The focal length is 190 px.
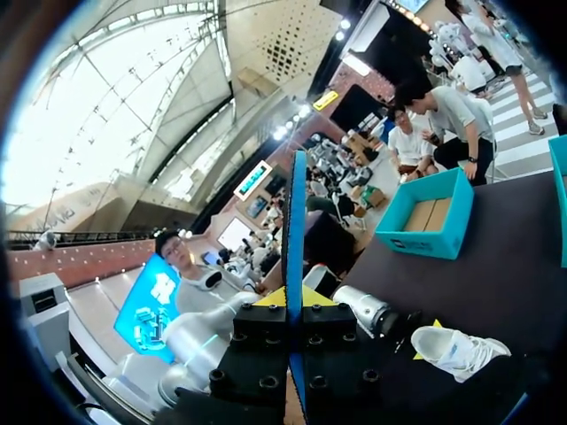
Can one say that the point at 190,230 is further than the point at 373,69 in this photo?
Yes

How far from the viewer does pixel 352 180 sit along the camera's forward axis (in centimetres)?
448.5

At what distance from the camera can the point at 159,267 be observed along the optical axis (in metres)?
1.14

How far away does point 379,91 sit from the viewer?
199.07 inches

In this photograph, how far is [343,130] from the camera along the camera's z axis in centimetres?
599.1

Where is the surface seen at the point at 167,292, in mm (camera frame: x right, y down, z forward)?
(-1010, 591, 1133)

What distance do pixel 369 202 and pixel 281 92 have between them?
5.27m

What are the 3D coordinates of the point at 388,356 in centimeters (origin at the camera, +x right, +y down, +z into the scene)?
(28.2, 42.2, 39.9)

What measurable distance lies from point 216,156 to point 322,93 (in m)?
4.60

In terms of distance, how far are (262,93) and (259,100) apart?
1.130 ft

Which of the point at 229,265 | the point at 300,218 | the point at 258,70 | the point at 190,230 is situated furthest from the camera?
the point at 190,230

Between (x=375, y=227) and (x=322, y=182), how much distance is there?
114.34 inches

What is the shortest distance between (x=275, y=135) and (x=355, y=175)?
13.337ft

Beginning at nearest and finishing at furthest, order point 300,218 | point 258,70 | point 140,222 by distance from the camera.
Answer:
point 300,218
point 140,222
point 258,70

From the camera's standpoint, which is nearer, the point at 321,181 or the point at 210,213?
the point at 321,181

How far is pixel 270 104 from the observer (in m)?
5.78

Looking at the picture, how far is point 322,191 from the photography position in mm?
5062

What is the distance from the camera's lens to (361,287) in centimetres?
79.1

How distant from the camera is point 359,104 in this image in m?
5.53

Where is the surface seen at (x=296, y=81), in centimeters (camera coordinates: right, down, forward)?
(1.7, -477.8, 529.2)

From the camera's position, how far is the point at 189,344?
0.27 metres

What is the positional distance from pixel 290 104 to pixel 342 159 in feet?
11.74

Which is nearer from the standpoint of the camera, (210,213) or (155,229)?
(155,229)
